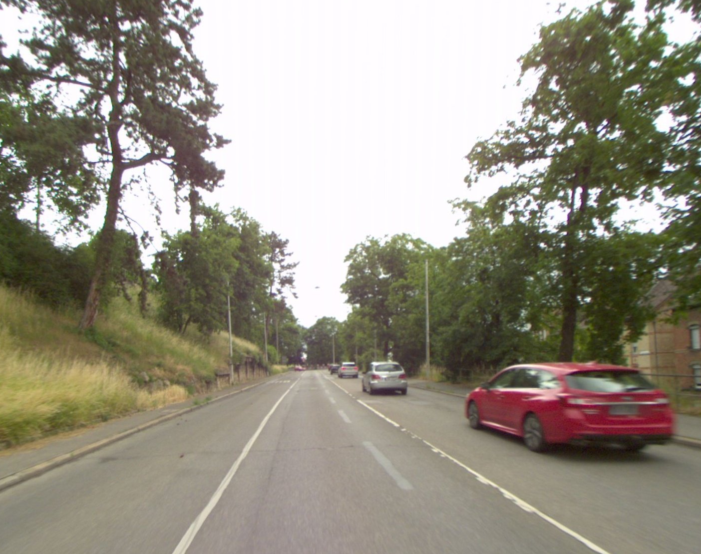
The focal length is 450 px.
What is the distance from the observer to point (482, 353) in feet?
81.3

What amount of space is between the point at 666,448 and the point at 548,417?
1549 mm

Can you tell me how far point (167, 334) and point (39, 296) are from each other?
336 inches

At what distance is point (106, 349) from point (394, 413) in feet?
45.9

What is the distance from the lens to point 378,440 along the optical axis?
928 cm

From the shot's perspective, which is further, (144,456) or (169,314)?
(169,314)

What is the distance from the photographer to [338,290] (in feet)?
209

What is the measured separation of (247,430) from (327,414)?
12.5ft

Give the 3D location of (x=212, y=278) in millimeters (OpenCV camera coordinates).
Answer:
(-9780, 149, 31603)

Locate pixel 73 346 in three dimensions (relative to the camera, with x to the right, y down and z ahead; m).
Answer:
(-11.83, 2.88, 18.08)

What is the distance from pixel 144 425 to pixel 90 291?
1442cm

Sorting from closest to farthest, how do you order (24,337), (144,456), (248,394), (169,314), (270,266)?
1. (144,456)
2. (24,337)
3. (248,394)
4. (169,314)
5. (270,266)

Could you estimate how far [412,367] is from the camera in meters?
39.9

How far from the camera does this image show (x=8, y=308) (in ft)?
56.3

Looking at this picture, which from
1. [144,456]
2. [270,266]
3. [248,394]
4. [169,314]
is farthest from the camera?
[270,266]

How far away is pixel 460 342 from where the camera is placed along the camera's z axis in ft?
89.9

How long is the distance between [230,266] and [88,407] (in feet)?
77.2

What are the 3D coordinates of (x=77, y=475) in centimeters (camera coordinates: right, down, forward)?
(-456, 326, 668)

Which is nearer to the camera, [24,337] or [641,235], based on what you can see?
[24,337]

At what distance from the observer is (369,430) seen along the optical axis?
10529 mm

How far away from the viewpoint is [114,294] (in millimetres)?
24725

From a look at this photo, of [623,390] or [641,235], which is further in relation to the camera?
[641,235]

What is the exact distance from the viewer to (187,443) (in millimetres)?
9322
